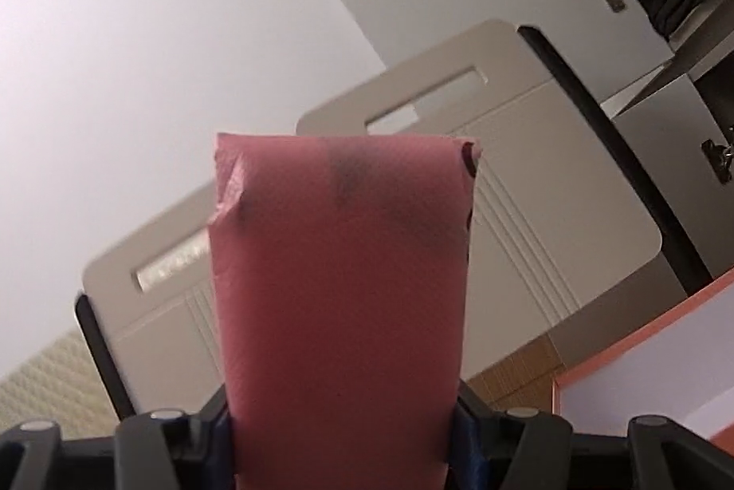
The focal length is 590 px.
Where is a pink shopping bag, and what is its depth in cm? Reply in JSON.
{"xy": [342, 328], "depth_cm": 10.0}
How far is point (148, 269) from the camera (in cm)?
72.8
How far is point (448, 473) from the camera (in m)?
0.11
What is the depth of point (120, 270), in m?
0.73
